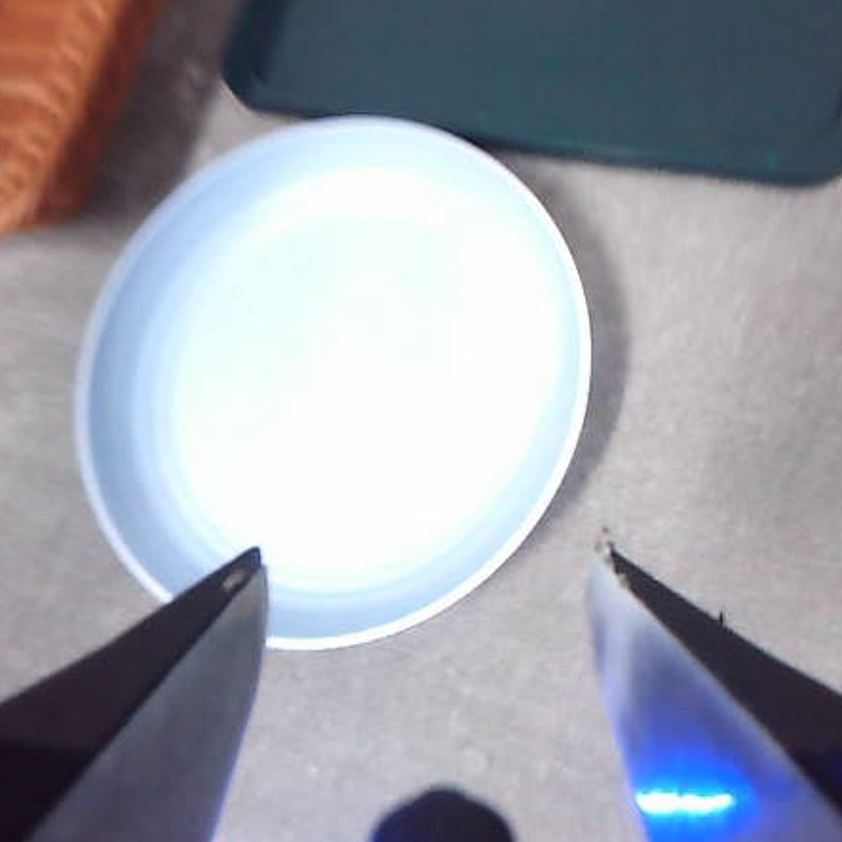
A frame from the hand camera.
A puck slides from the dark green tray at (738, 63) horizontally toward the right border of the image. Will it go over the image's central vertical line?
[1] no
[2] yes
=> 1
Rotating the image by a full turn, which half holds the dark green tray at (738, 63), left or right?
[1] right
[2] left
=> 1
